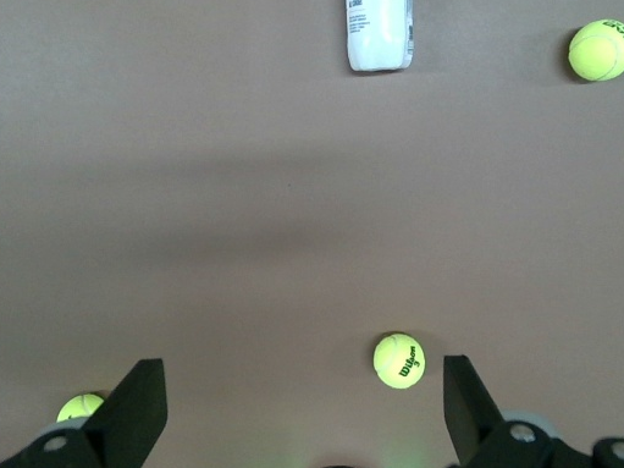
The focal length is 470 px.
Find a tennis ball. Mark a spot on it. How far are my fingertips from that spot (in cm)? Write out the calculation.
Where the fingertips would meet: at (305, 363), depth ≈ 16.4 cm
Tennis ball: at (603, 48), depth ≈ 51.0 cm
Ahead = object depth − fingertip depth = 51.0 − 16.4 = 34.6 cm
Right of the fingertips ≈ 30.2 cm
Down from the fingertips ≈ -21.6 cm
Straight-line distance = √(ahead² + right² + down²) = √(34.6² + 30.2² + (-21.6)²) = 50.8 cm
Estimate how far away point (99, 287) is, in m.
0.668
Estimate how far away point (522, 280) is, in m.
0.632
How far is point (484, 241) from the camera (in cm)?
62.3
